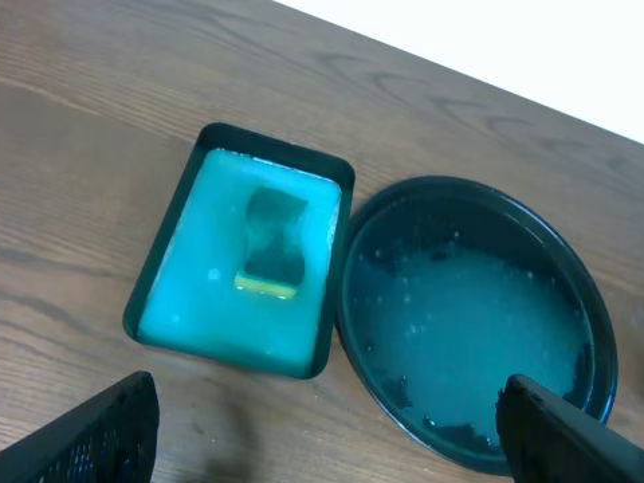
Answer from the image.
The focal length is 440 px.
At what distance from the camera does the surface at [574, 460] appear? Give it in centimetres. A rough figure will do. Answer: 7
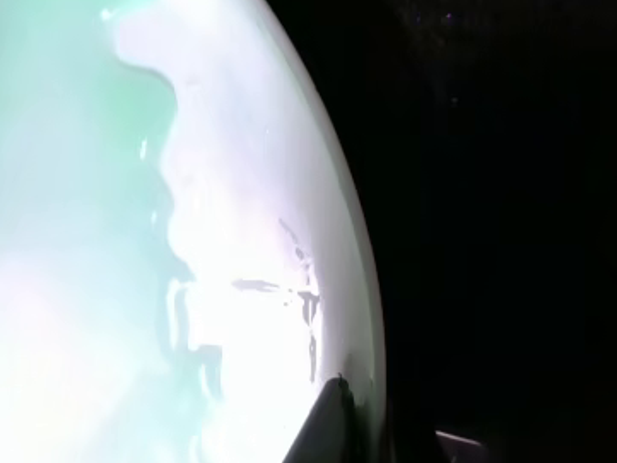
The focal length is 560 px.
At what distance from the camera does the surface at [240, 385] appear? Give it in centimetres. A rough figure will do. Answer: 11
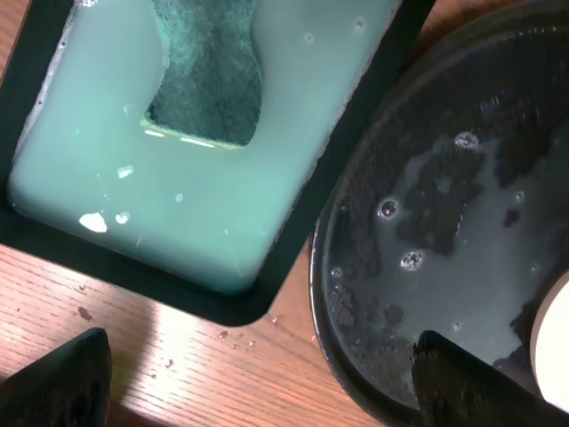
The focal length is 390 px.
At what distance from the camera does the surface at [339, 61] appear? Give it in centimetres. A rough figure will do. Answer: 25
